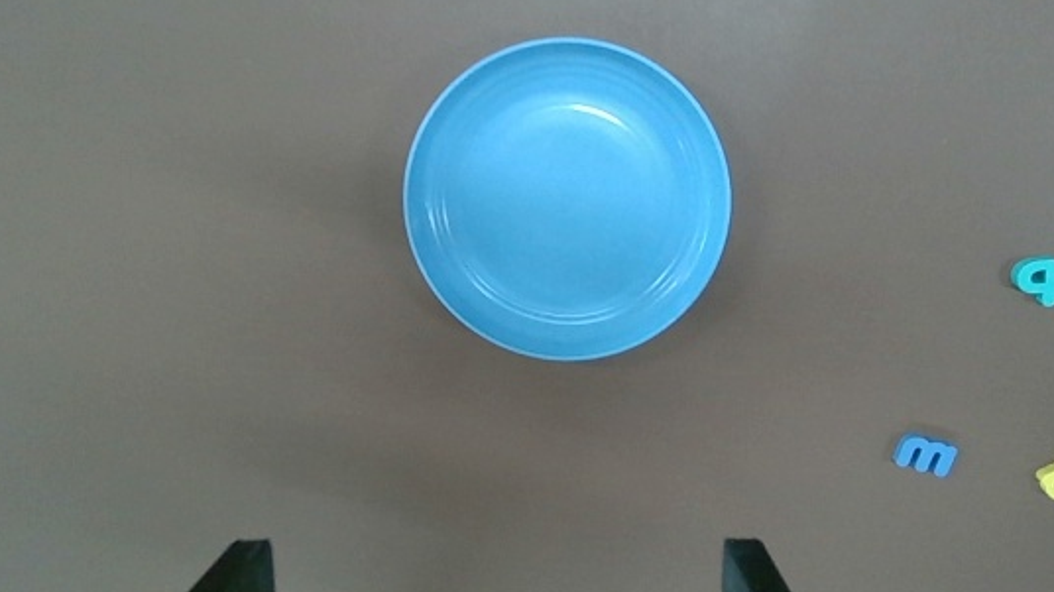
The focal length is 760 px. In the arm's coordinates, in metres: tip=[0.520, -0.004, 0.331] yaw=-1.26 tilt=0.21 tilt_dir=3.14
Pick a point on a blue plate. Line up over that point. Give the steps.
Blue plate: pixel (567, 185)
Spot straight below the gripper: (566, 216)
Gap right in the image ~ 0.001 m
Gap up in the image ~ 0.019 m
Image right, in the arm's axes = (cos(yaw), sin(yaw)) = (cos(-1.26), sin(-1.26)) = (0.306, -0.952)
Image up, in the arm's axes = (-sin(yaw), cos(yaw)) = (0.952, 0.306)
Move = gap right * image right + gap up * image up = 0.001 * (0.306, -0.952) + 0.019 * (0.952, 0.306) = (0.018, 0.005) m
Target = tip + move = (0.520, -0.004) + (0.018, 0.005) = (0.538, 0.001) m
Distance to move = sqrt(0.018**2 + 0.005**2) = 0.019 m
Lined up before the move (within 0.02 m)? 0.019 < 0.02, so yes
